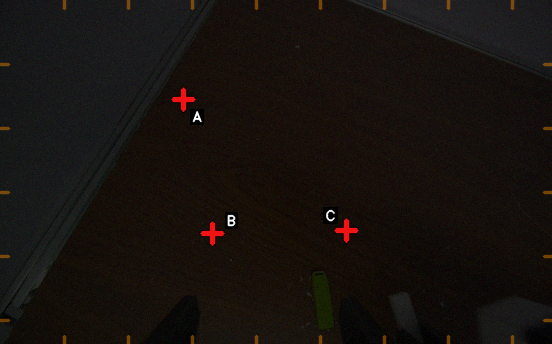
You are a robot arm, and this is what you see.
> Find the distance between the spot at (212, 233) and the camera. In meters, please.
around 0.253 m
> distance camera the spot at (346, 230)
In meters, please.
around 0.272 m
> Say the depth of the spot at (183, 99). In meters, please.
around 0.306 m
